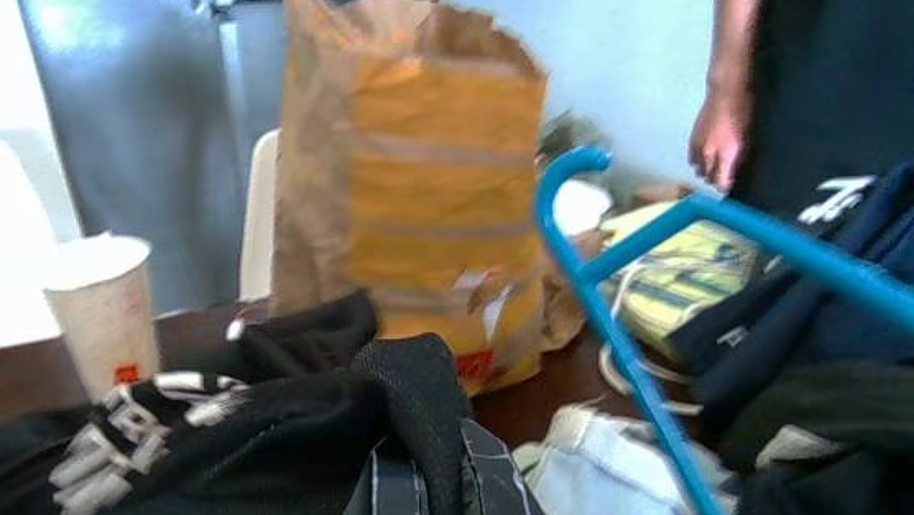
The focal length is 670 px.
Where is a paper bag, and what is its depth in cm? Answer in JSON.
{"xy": [411, 111], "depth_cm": 34.1}
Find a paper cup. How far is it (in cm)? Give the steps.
Position in the image: (97, 280)
Edges: (58, 321), (152, 314)
Span in the image = sqrt((152 - 58)^2 + (321 - 314)^2) = 94 px
Actual span: about 6.5 cm
Depth = focal length * actual span / span in the image = 670 * 6.5 / 94 = 46.3 cm
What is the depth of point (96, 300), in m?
0.47
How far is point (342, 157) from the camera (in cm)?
35.9
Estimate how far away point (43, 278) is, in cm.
46.2
